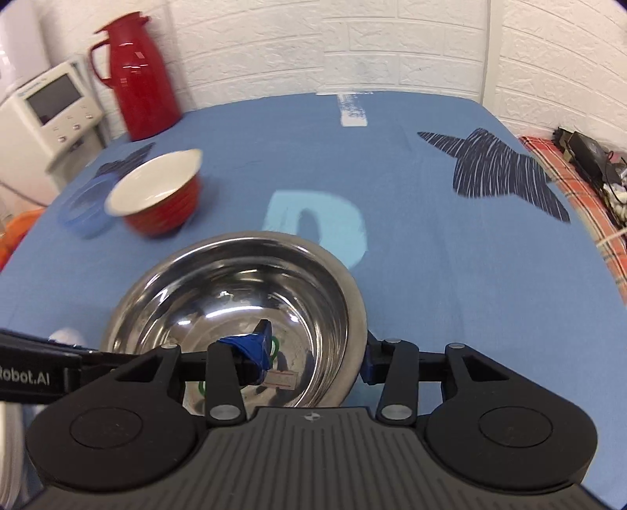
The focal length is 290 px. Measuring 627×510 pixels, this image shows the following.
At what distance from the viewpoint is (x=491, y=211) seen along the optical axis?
0.260m

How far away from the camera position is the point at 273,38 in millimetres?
476

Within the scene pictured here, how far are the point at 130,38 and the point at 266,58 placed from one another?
0.305 m

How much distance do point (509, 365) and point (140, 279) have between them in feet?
0.791

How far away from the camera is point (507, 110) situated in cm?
51.2

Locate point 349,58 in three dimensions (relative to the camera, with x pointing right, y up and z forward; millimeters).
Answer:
(72, 406, 499)

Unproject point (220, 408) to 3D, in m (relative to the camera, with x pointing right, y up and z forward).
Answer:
(-0.021, -0.034, 0.057)

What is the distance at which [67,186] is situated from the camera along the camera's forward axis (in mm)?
448

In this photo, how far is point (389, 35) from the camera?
0.449m

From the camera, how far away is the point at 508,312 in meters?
0.184

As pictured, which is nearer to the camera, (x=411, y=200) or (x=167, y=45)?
(x=411, y=200)

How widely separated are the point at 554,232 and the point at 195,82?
2.370ft

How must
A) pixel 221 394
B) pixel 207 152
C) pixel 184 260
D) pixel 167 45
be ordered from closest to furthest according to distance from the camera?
pixel 221 394, pixel 184 260, pixel 207 152, pixel 167 45

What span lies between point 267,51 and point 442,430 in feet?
2.157

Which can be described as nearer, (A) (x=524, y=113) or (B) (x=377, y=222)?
(B) (x=377, y=222)

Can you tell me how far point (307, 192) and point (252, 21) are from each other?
0.451 m

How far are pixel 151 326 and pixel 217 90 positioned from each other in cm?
60.8

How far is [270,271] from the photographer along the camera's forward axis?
0.530 ft

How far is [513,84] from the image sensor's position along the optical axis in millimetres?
461

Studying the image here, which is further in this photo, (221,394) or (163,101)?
(163,101)

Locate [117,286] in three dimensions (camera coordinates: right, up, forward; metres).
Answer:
(-0.195, -0.029, 0.242)

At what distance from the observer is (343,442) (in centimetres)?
4.8

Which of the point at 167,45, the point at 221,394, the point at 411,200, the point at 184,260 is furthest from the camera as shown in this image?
the point at 167,45
